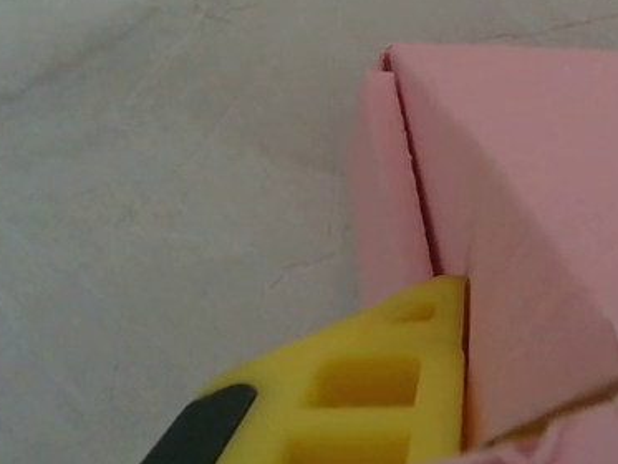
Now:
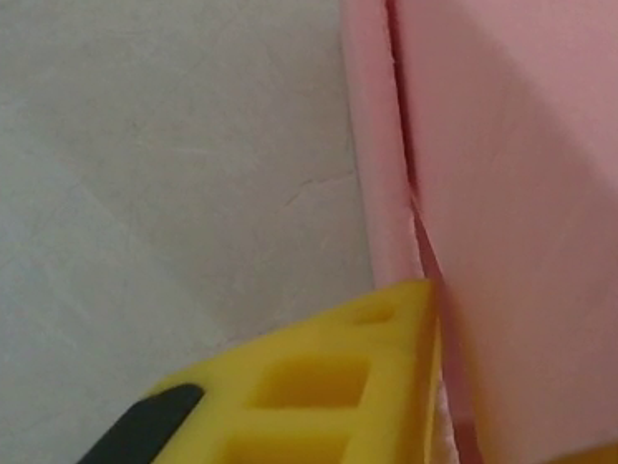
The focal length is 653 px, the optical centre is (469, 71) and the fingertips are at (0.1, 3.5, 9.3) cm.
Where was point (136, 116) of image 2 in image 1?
[133, 204]
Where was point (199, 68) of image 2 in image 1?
[194, 158]
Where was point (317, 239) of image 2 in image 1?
[298, 321]
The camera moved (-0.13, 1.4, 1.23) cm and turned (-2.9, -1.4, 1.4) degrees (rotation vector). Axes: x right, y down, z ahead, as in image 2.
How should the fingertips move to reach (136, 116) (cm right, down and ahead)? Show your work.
Same point in image 1: (133, 204)
Lens distortion: small
With the camera's turn undone = (133, 204) rotated by (2.9, 1.4, -1.4) degrees = (159, 176)
Disparity in y = 176 - 116 = 60 px
Pixels from centre = 176 - 71 = 105 px
Depth = (focal length · move down - pixels from centre · move ahead) / disparity = (653 · 1.4 - 105 · 1.23) / 60 = (914.2 - 129.15) / 60 = 785.05 / 60 = 13.1 cm
Right of the camera = (x - centre x) · depth / focal length = (136 - 469) · 13.1 / 653 = -6.7 cm
Down from the camera = (y - centre y) · depth / focal length = (116 - 71) · 13.1 / 653 = 0.9 cm
Offset = (right, down, depth) - fingertips = (-6.7, 0.9, 13.1) - (0.1, 3.5, 9.3) = (-6.8, -2.6, 3.8) cm
Would the fingertips close on that exact spot? no
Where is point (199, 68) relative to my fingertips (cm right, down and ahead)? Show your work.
Same point in image 1: (194, 158)
Lens distortion: small
With the camera's turn undone = (194, 158) rotated by (2.9, 1.4, -1.4) degrees = (216, 130)
Disparity in y = 130 - 68 = 62 px
Pixels from centre = 130 - 71 = 59 px
Depth = (focal length · move down - pixels from centre · move ahead) / disparity = (653 · 1.4 - 59 · 1.23) / 62 = (914.2 - 72.57) / 62 = 841.63 / 62 = 13.6 cm
Right of the camera = (x - centre x) · depth / focal length = (199 - 469) · 13.6 / 653 = -5.6 cm
Down from the camera = (y - centre y) · depth / focal length = (68 - 71) · 13.6 / 653 = -0.1 cm
Offset = (right, down, depth) - fingertips = (-5.6, -0.1, 13.6) - (0.1, 3.5, 9.3) = (-5.7, -3.6, 4.3) cm
Would the fingertips close on that exact spot? no
